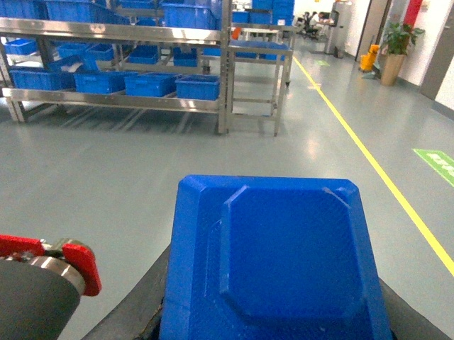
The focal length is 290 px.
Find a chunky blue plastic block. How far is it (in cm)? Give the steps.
Location: (272, 262)
Edge pixels: (169, 257), (373, 257)
Apparent span = 373 − 169 = 204 px
True span ≈ 4.6 cm
Distance from the camera = focal length × true span ÷ apparent span = 290 × 4.6 ÷ 204 = 6.5 cm
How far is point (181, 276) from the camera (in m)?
0.062
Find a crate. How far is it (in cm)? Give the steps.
Location: (206, 90)
Edge pixels: (176, 87), (218, 87)
Apparent span = 218 − 176 = 42 px
True span ≈ 35.8 cm
Distance from the camera = focal length × true span ÷ apparent span = 290 × 35.8 ÷ 42 = 247.2 cm
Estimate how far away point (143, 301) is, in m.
0.064
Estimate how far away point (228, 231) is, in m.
0.063
